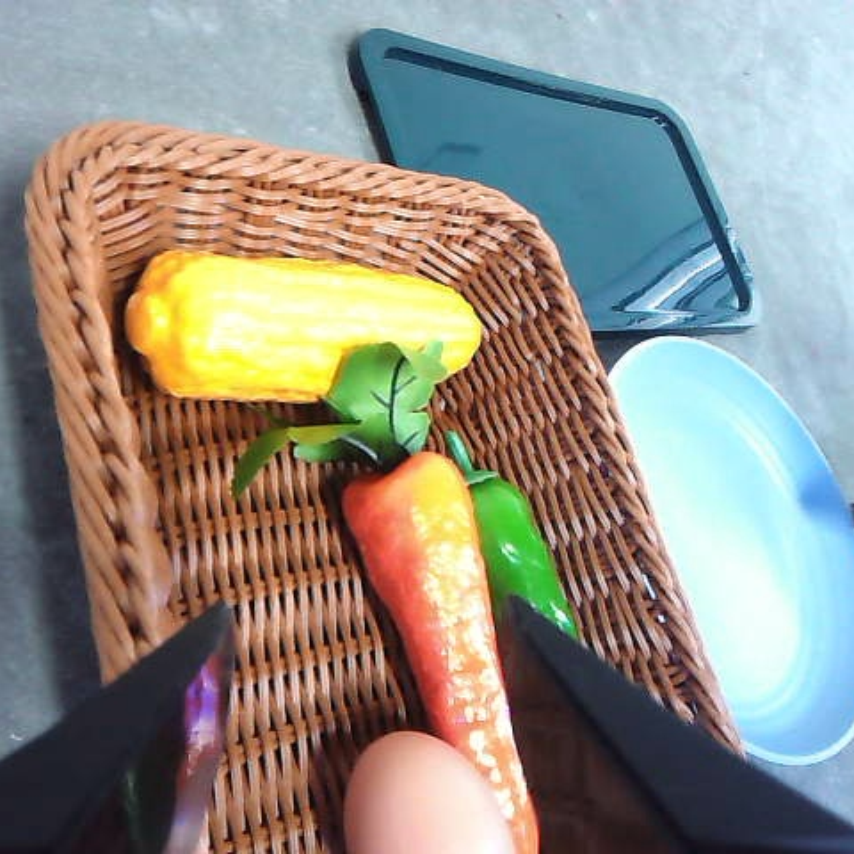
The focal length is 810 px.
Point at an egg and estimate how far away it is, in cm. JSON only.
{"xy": [426, 796], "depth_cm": 21.9}
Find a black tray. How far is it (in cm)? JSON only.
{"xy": [568, 196], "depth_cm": 44.9}
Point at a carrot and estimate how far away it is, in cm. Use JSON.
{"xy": [436, 596], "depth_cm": 24.9}
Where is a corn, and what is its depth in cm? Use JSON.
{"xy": [267, 324], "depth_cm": 23.5}
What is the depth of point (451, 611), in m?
0.25
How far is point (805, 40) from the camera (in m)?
0.79
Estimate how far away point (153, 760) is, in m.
0.09
